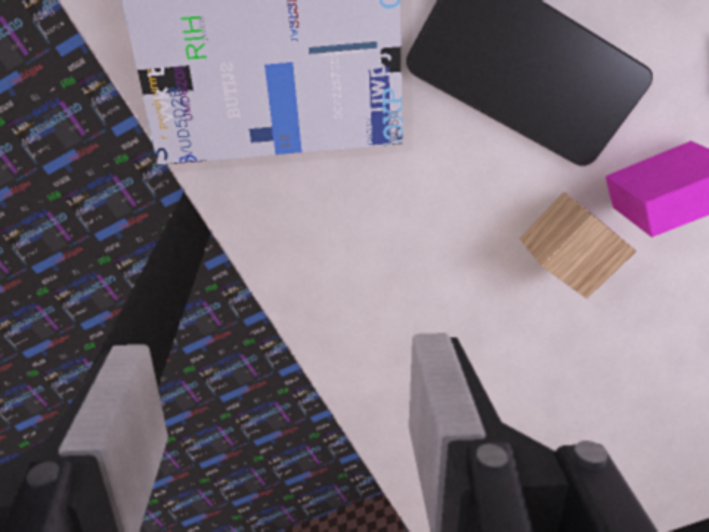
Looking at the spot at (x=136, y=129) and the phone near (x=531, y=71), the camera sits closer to the phone near (x=531, y=71).
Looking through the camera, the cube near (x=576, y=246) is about forty-one centimetres away.
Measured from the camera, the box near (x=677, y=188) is thirty-nine centimetres away.
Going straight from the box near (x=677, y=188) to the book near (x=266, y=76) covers twenty-eight centimetres.
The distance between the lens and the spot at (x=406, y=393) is fifty-three centimetres.
